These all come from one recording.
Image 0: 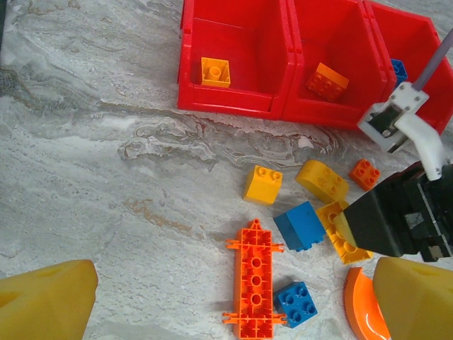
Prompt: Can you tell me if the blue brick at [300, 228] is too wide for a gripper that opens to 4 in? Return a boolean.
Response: false

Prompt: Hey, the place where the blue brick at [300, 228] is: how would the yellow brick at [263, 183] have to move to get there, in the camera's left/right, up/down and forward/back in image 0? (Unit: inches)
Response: 1.4 right, 1.8 down, 0.5 back

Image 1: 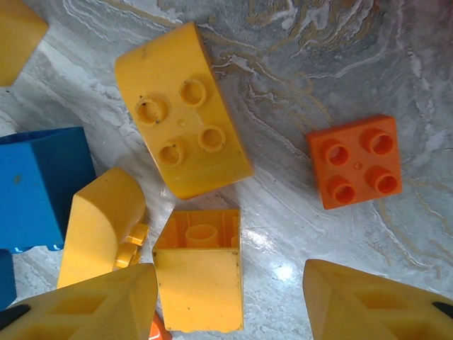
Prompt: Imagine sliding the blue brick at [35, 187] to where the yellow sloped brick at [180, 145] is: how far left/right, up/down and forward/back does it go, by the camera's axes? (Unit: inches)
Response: 1.9 right, 0.6 up, 0.2 forward

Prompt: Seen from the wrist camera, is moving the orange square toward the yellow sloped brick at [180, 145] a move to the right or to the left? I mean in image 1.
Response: left

